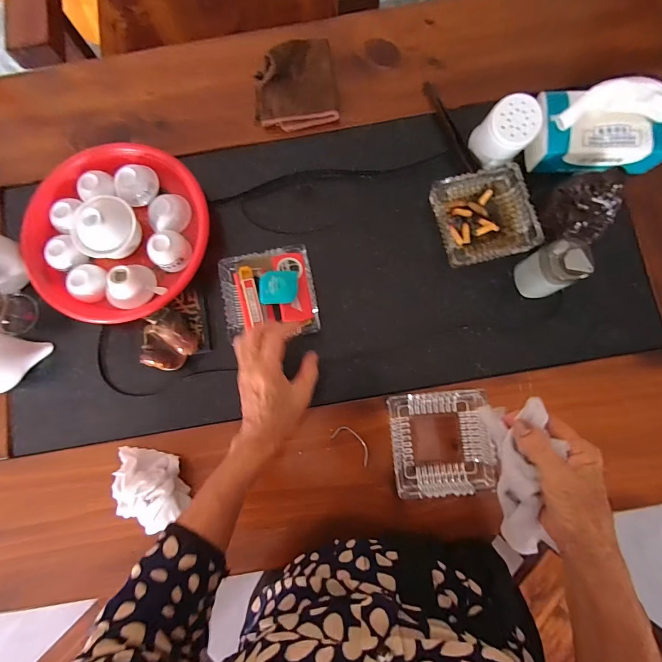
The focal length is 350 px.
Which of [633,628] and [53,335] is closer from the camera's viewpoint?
[633,628]

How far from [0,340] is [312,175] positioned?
0.479 m

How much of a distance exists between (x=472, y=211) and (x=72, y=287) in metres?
0.564

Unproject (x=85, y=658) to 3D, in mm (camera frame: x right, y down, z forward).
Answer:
(-172, 229, 246)

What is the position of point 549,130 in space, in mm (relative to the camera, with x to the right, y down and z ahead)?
(282, -259, 454)

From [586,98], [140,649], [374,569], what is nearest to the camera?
[140,649]

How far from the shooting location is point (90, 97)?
1.810ft

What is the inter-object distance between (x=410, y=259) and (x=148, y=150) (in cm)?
39.6

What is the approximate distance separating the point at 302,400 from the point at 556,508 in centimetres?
24.0

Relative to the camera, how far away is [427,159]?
20.54 inches

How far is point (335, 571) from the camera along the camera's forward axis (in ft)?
1.153

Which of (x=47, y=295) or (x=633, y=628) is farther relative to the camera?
(x=47, y=295)

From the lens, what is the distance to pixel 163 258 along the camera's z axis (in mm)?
480

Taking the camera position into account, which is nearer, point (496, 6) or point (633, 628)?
point (633, 628)

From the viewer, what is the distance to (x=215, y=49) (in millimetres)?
538

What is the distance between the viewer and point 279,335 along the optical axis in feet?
1.190

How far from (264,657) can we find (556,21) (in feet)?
2.824

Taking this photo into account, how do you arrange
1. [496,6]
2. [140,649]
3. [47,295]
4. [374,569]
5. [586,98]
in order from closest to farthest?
[140,649], [374,569], [586,98], [47,295], [496,6]

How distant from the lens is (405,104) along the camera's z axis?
530 millimetres

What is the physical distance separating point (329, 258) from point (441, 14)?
42.7 centimetres

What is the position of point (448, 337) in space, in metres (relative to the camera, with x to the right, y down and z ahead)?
(0.161, 0.009, 0.480)

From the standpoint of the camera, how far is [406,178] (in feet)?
1.713

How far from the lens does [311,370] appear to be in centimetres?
38.1
